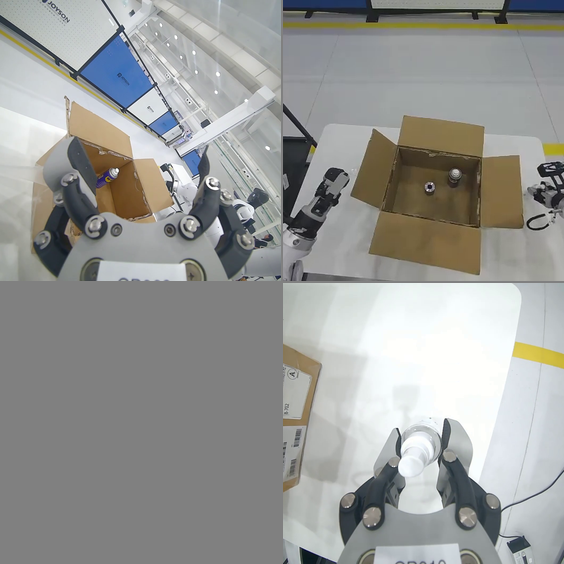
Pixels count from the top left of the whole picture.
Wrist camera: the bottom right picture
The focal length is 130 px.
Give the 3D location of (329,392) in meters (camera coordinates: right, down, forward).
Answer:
(-0.164, -0.052, 0.221)

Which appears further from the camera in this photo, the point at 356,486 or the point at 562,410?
the point at 562,410

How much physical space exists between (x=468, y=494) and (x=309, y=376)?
10.62 inches

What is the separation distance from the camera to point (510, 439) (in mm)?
847

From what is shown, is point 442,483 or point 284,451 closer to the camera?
point 442,483

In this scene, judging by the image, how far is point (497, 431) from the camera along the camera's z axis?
0.840 metres

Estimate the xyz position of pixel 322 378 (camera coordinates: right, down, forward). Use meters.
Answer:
(-0.176, -0.076, 0.220)

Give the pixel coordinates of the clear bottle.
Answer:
(419, 445)

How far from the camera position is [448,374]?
0.208 metres

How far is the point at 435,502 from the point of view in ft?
0.726

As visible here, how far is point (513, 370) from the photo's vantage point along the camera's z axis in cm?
82.1

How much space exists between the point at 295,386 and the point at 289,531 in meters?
0.311

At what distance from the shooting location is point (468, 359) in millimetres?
205

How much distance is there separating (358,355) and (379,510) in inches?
9.25

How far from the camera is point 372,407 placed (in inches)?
8.60

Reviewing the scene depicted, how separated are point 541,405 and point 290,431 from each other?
1.208 metres

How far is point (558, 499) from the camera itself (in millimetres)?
800

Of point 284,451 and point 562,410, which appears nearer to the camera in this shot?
point 284,451
